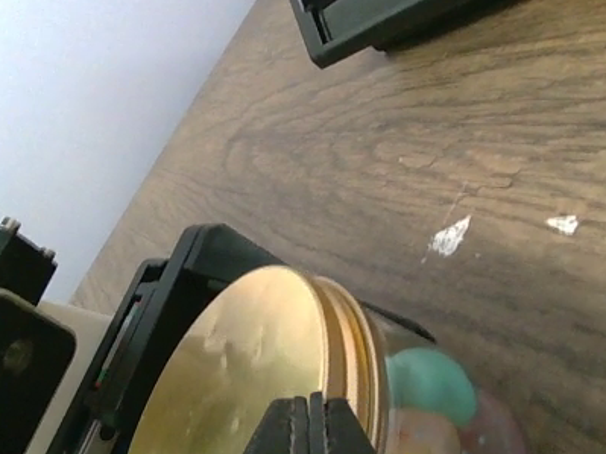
Input: what is distance of the surface at <275, 128> to the camera
Output: 0.389 m
Input: What's the depth of the surface at <142, 271> in this frame?
Output: 0.216 m
Input: Find which of the surface at <161, 192> and the surface at <546, 289> lies farther from the camera.
Output: the surface at <161, 192>
Input: distance camera the surface at <15, 50>
Output: 0.632 m
Input: Now find how far the surface at <275, 128> is from the surface at <142, 271>.
Output: 0.196 m
